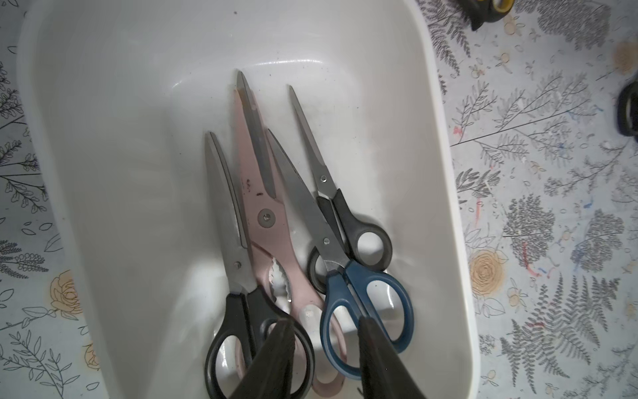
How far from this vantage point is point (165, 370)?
0.11m

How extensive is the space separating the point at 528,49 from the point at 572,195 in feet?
0.45

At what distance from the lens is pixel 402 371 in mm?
63

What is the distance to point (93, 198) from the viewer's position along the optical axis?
9.0cm

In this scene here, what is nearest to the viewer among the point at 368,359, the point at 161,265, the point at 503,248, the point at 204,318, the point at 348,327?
the point at 368,359

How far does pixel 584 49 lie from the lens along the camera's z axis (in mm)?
215

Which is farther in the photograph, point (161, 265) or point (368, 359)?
point (161, 265)

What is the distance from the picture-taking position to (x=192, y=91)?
0.464 ft

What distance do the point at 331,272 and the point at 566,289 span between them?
0.25 meters

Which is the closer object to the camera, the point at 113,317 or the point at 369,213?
the point at 113,317

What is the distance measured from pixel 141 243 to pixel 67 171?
0.04 metres

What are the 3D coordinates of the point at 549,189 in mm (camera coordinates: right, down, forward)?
(214, -10, 213)

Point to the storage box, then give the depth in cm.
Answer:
(138, 172), 12.1 cm

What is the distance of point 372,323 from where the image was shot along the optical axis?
86 millimetres

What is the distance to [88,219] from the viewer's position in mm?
85

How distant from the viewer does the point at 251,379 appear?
6.1 centimetres

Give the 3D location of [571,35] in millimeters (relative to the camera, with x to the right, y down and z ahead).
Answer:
(233, -146, 210)

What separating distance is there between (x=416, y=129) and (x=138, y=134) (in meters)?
0.16
